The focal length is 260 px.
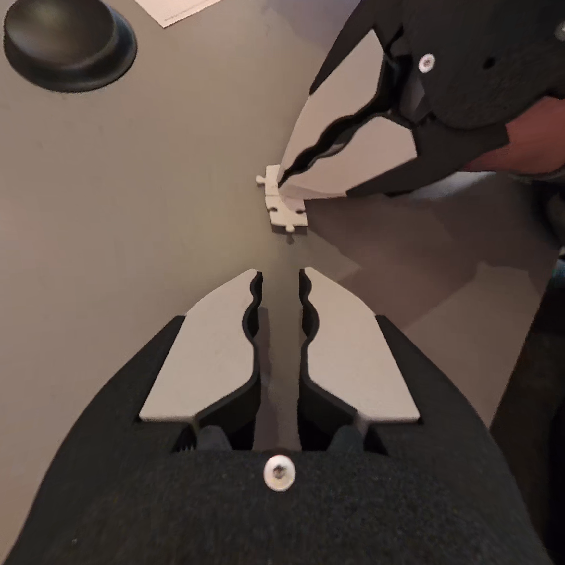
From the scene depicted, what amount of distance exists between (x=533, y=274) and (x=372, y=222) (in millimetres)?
135

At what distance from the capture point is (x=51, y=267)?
6.48 inches

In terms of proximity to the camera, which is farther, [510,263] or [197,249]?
[510,263]

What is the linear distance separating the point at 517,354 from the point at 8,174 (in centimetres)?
37.2

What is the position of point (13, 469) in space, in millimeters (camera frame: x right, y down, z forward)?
(-142, 99, 135)

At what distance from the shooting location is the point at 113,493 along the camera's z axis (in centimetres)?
4.5

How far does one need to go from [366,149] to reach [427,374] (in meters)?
0.118

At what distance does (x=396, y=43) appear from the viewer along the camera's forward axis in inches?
4.81

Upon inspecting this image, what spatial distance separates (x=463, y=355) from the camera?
0.181m

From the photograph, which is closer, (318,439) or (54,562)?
(54,562)

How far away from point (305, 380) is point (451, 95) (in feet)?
0.425

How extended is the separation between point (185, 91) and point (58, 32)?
0.090 m

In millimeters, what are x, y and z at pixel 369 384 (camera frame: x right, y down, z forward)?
(23, 28, 69)

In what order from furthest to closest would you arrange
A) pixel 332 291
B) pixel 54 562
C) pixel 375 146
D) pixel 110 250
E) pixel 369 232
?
pixel 369 232, pixel 110 250, pixel 375 146, pixel 332 291, pixel 54 562

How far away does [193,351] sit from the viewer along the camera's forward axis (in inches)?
3.10

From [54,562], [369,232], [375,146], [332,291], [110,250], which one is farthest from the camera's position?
[369,232]

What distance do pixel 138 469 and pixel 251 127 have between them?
224mm

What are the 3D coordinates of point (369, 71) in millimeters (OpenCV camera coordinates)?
(42, -103, 132)

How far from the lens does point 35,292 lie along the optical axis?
160 mm

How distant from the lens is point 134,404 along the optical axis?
2.52 inches

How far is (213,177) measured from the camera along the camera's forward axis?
0.638 ft

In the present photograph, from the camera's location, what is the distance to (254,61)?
0.743 ft

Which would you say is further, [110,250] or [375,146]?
[110,250]
